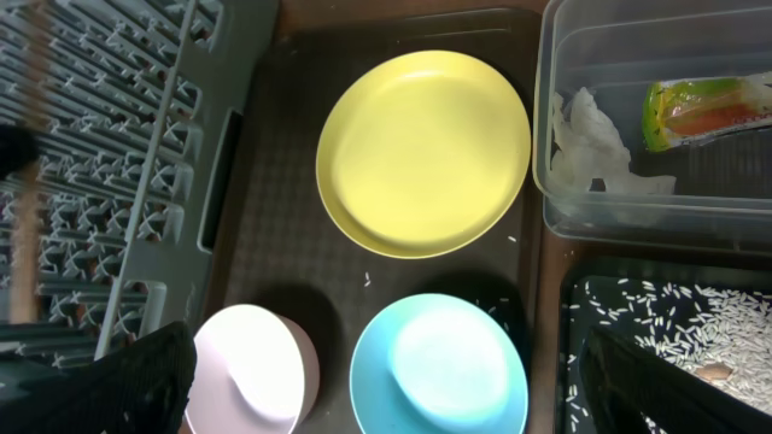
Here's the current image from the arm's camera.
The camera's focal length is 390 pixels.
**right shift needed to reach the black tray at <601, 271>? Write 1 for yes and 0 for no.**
1

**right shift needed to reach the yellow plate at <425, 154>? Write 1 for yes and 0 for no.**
1

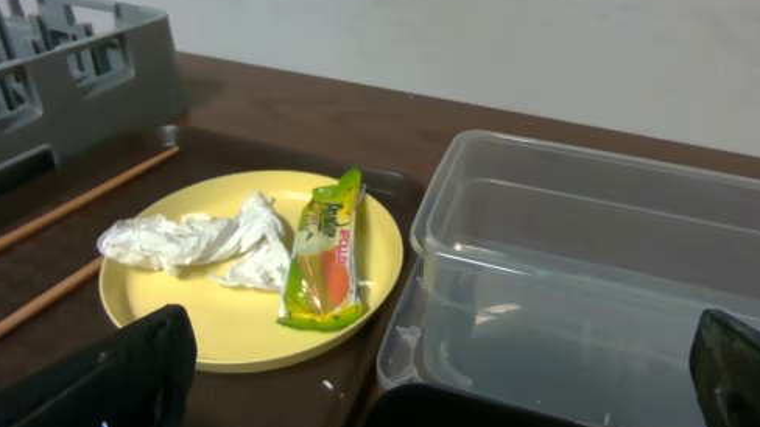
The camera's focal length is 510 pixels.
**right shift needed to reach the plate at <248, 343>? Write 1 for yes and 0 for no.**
0

